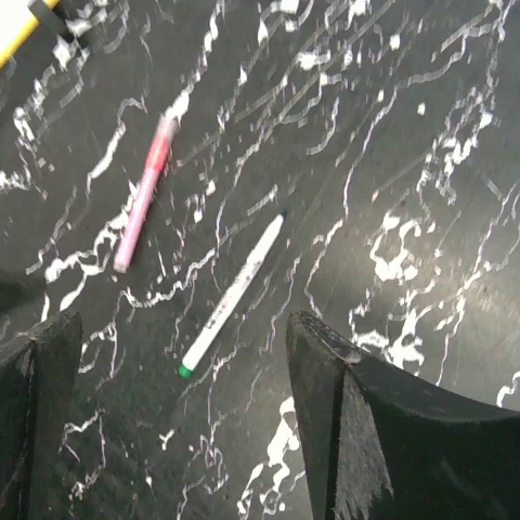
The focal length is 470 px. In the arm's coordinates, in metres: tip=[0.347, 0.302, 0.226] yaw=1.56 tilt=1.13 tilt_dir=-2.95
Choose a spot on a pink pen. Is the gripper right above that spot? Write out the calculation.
Pink pen: at (166, 130)
Spot straight below the gripper: (304, 345)
Offset right in the picture ≈ -0.106 m
Offset up in the picture ≈ 0.184 m
Picture right, in the arm's axes = (cos(yaw), sin(yaw)) = (cos(1.56), sin(1.56)) = (0.011, 1.000)
Picture up, in the arm's axes = (-sin(yaw), cos(yaw)) = (-1.000, 0.011)
Move = offset right * picture right + offset up * picture up = -0.106 * (0.011, 1.000) + 0.184 * (-1.000, 0.011) = (-0.185, -0.104) m
Goal = tip + move = (0.347, 0.302) + (-0.185, -0.104) = (0.162, 0.198) m
Distance to move = sqrt((-0.185)^2 + (-0.104)^2) = 0.212 m
Lined up (within 0.02 m)? 0.212 >= 0.02, so no
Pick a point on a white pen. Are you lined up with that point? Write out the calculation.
White pen: at (245, 276)
Spot straight below the gripper: (304, 345)
Offset right in the picture ≈ -0.042 m
Offset up in the picture ≈ 0.054 m
Picture right, in the arm's axes = (cos(yaw), sin(yaw)) = (cos(1.56), sin(1.56)) = (0.011, 1.000)
Picture up, in the arm's axes = (-sin(yaw), cos(yaw)) = (-1.000, 0.011)
Move = offset right * picture right + offset up * picture up = -0.042 * (0.011, 1.000) + 0.054 * (-1.000, 0.011) = (-0.054, -0.041) m
Goal = tip + move = (0.347, 0.302) + (-0.054, -0.041) = (0.293, 0.261) m
Distance to move = sqrt((-0.054)^2 + (-0.041)^2) = 0.068 m
Lined up (within 0.02 m)? 0.068 >= 0.02, so no
